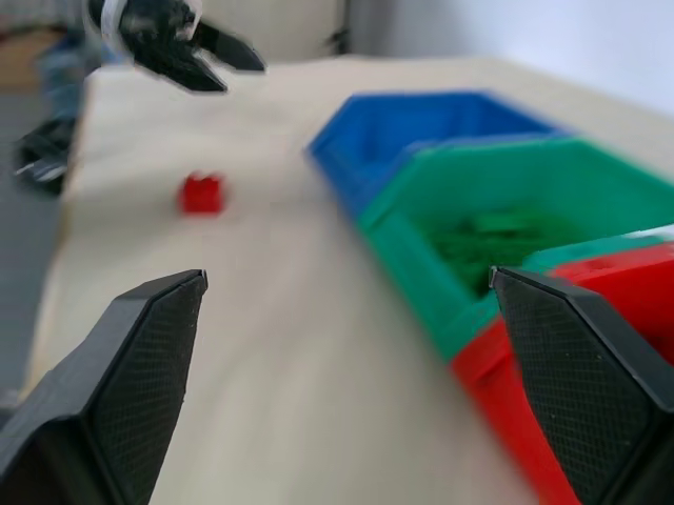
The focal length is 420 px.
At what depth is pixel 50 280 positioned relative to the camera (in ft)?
0.83

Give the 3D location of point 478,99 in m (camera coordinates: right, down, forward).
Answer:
(0.137, -0.143, 0.387)

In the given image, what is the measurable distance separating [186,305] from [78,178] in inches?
13.42

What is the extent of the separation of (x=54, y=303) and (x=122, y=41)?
19.3 cm

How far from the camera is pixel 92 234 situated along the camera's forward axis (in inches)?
11.67

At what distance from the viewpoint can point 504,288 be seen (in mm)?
98

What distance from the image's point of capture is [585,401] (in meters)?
0.07

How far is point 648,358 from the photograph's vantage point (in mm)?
62

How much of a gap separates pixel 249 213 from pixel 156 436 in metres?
0.27

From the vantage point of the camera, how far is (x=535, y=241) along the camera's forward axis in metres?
0.28

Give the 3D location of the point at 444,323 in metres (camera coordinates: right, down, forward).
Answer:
(0.056, 0.035, 0.204)

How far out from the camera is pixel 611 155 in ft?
0.90

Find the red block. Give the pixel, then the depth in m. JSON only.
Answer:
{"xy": [201, 194], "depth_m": 0.317}

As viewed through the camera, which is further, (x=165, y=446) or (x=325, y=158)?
(x=325, y=158)

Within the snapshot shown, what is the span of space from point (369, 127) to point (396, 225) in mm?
149

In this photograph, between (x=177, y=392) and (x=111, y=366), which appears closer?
(x=111, y=366)

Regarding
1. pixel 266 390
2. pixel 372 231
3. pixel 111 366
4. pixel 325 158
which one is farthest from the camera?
pixel 325 158

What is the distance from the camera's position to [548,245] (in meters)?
0.28
